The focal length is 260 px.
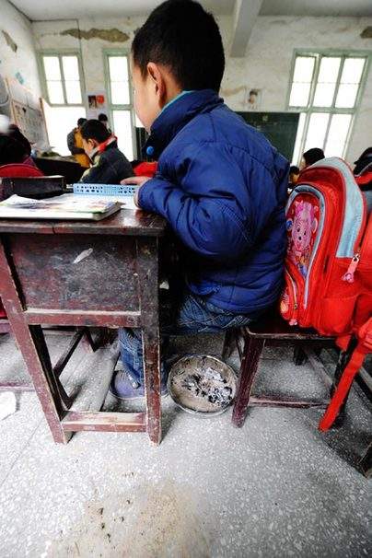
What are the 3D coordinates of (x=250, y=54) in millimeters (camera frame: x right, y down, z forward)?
(1394, -4816, 5570)

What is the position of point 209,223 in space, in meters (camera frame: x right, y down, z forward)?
(0.06, -0.13, 0.61)

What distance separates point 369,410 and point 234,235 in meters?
1.19

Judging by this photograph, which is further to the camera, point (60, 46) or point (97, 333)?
point (60, 46)

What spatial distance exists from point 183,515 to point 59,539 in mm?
374

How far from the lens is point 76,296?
727 mm

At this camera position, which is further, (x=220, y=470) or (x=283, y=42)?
(x=283, y=42)

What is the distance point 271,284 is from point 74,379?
1093mm

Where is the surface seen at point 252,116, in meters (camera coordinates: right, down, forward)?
(1.52, -3.70, 5.90)

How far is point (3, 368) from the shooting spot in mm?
1379

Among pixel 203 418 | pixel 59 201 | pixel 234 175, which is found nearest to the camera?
pixel 234 175

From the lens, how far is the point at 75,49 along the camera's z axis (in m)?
5.72

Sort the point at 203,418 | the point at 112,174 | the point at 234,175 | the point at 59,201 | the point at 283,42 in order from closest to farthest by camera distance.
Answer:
the point at 234,175
the point at 59,201
the point at 203,418
the point at 112,174
the point at 283,42

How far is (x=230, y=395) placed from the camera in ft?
4.00

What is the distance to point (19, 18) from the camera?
17.0ft

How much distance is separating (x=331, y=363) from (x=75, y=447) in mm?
1393

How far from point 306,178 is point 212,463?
1.11m

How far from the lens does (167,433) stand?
3.54 feet

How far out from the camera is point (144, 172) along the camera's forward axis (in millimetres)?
1969

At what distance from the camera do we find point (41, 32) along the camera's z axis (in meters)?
5.64

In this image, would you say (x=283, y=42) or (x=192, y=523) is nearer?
(x=192, y=523)

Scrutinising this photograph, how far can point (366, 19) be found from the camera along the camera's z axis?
5320mm

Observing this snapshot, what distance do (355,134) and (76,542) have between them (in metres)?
8.04
